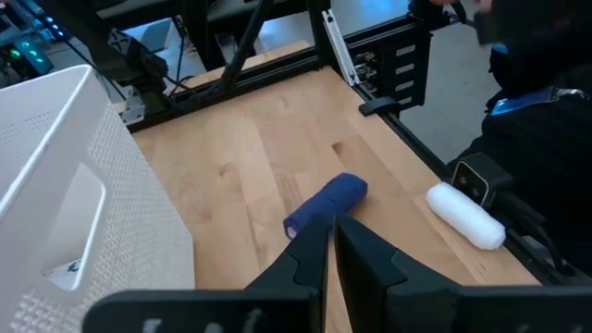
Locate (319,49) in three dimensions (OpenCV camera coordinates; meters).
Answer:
(0.043, -0.242, 0.603)

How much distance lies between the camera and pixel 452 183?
0.317 meters

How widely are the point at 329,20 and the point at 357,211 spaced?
0.386 metres

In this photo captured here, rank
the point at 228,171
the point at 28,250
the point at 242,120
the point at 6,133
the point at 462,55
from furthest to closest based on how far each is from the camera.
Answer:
the point at 462,55, the point at 242,120, the point at 228,171, the point at 6,133, the point at 28,250

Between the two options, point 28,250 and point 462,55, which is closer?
point 28,250

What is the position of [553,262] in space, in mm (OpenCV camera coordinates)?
(223, 81, 259)

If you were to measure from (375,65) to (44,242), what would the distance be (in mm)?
648

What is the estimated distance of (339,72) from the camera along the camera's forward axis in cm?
58.7

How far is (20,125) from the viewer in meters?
0.244

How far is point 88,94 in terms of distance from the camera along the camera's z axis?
205mm

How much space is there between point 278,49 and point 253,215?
1.576 ft

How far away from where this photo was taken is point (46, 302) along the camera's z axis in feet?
0.421

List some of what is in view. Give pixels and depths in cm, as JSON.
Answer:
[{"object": "white roll", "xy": [466, 215], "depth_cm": 28.1}, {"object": "worktop", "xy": [241, 158], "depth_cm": 46.1}]

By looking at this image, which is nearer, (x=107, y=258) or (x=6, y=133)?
(x=107, y=258)

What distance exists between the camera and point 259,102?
57.2cm

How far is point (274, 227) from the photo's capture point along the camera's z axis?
355 mm

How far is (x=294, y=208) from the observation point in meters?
0.368

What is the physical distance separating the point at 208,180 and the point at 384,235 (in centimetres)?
26.0
